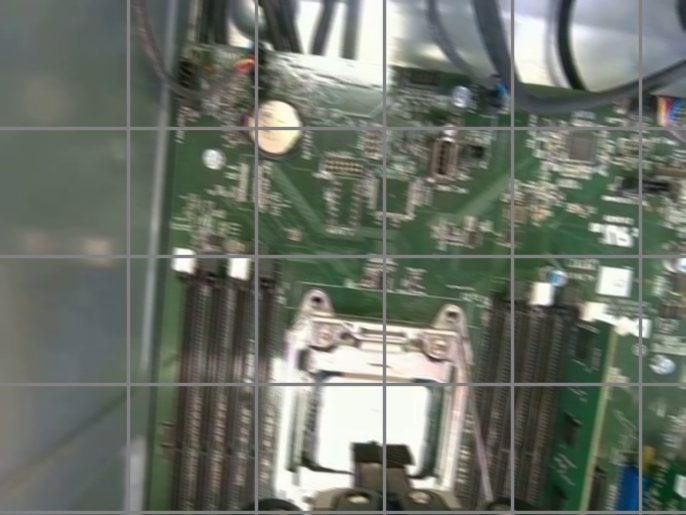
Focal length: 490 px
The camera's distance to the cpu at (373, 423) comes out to 0.196 m.
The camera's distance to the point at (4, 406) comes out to 0.113 m.
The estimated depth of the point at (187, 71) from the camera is 0.188 m.
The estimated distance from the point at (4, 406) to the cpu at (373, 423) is 0.128 m.
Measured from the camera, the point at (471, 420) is 0.203 m away.
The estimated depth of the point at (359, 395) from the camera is 0.195 m.
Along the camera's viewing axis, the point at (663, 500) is 0.183 m out.
